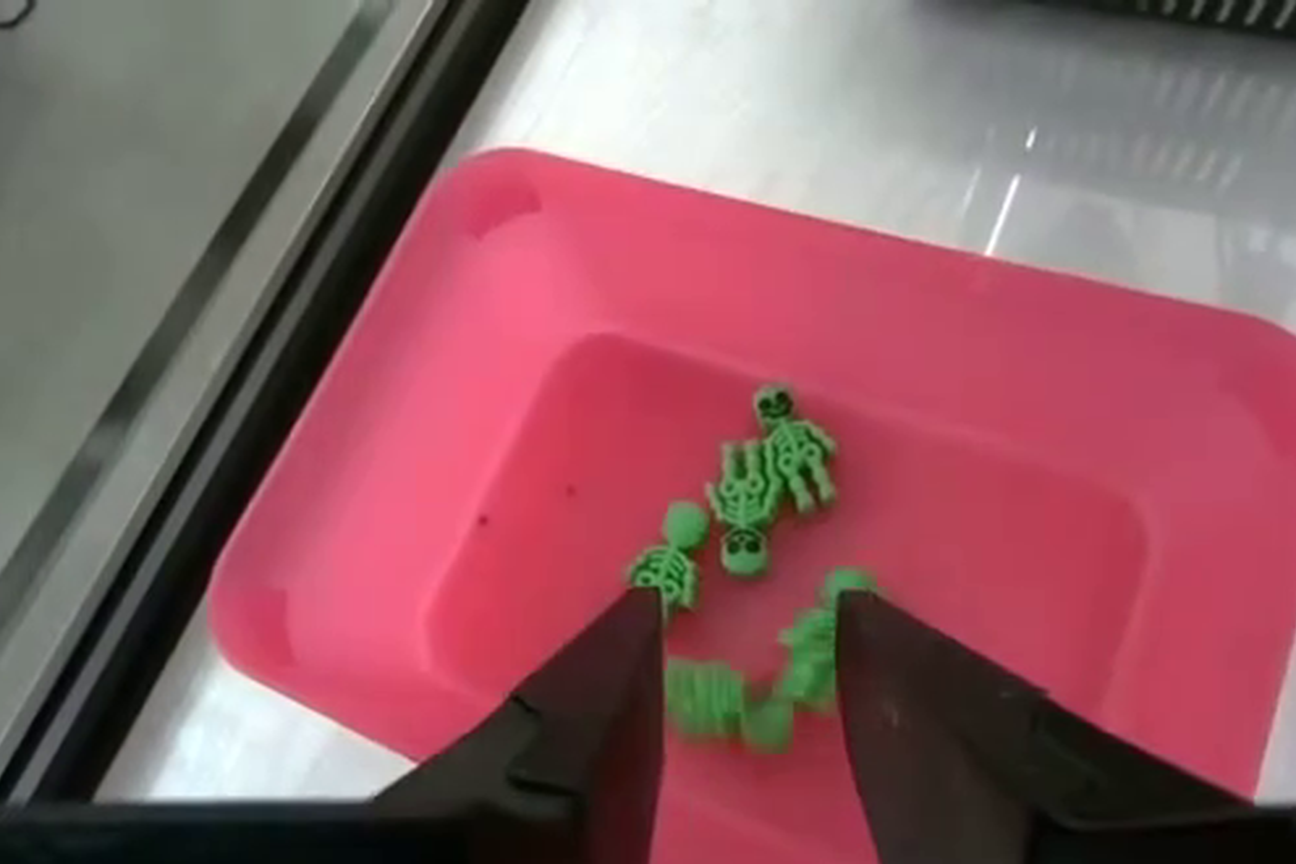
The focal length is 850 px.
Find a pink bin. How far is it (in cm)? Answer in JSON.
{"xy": [1090, 428], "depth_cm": 18.7}
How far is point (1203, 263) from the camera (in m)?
0.217
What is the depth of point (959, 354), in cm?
18.6
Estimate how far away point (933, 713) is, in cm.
7.5
